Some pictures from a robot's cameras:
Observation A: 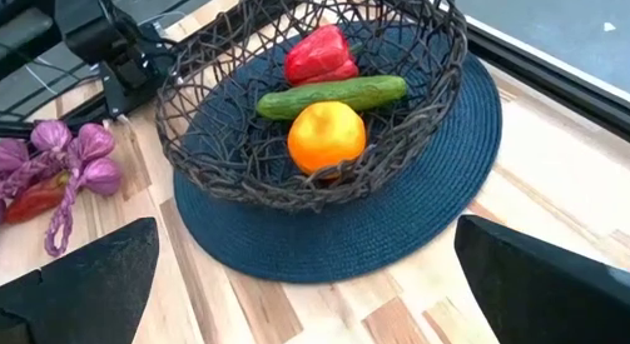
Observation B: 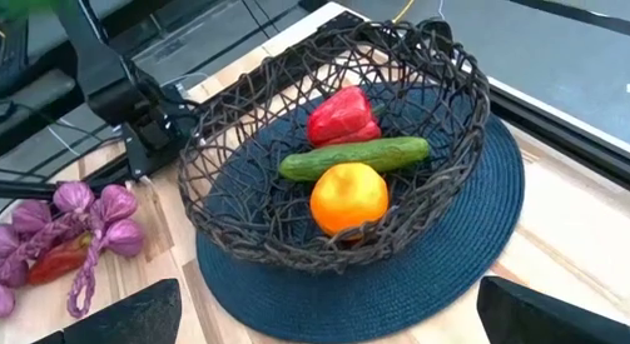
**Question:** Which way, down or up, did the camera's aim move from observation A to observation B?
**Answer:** up

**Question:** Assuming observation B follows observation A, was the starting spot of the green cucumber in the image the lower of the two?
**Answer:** no

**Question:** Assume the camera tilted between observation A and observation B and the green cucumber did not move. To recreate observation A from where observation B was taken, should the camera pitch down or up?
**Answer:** down

